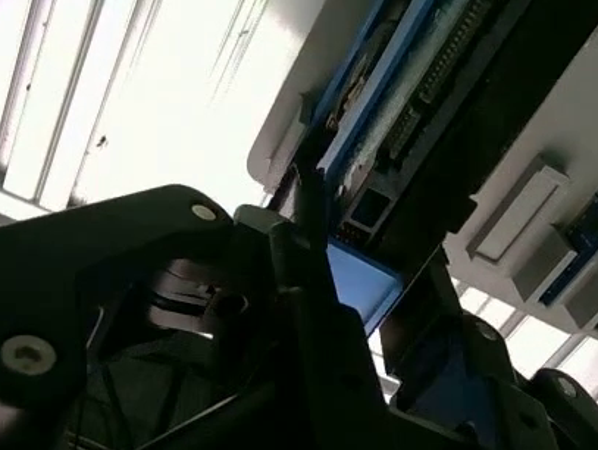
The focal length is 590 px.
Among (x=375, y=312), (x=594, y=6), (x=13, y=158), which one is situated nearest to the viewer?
(x=594, y=6)

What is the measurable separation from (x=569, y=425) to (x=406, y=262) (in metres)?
0.045

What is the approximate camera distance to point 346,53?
0.838ft

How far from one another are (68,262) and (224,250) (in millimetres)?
32

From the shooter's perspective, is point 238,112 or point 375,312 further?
point 238,112

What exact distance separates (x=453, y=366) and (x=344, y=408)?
0.047 metres

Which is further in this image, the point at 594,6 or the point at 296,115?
the point at 296,115

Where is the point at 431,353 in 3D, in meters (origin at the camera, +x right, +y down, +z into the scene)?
(0.029, 0.028, 0.124)

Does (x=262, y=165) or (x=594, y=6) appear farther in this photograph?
(x=262, y=165)

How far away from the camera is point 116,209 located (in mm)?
98

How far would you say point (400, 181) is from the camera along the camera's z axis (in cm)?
11.6

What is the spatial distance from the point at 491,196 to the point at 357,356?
214 millimetres

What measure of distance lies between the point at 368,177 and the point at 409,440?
0.053 m

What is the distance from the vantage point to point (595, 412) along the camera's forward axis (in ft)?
0.355

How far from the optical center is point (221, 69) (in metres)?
0.268

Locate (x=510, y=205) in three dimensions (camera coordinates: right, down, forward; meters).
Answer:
(0.100, -0.009, 0.273)

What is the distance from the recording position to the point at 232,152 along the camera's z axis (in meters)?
0.285

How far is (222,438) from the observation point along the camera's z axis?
0.073m

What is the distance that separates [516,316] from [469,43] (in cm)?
24.9

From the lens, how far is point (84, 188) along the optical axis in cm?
29.8

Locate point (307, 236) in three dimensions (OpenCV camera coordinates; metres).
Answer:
(0.002, 0.002, 0.118)

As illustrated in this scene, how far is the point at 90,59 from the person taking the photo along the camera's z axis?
0.882ft

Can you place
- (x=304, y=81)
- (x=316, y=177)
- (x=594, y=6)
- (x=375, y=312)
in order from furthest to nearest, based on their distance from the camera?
(x=304, y=81) > (x=316, y=177) > (x=375, y=312) > (x=594, y=6)
